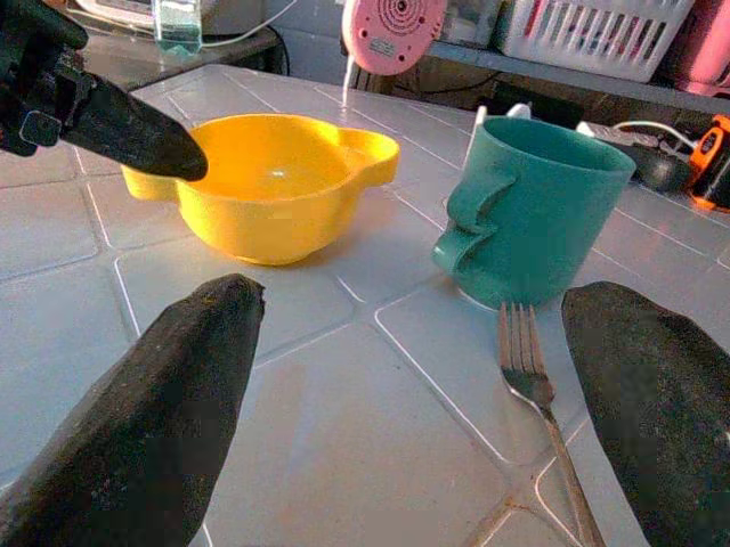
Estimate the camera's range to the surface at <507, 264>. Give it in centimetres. 23.4 centimetres
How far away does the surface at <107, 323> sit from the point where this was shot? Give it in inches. 8.0 inches
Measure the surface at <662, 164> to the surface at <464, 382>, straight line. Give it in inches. 17.1 inches
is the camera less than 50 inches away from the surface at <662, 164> yes
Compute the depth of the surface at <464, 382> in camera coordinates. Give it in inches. 8.3 inches
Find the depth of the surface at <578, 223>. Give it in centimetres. 21.9 centimetres
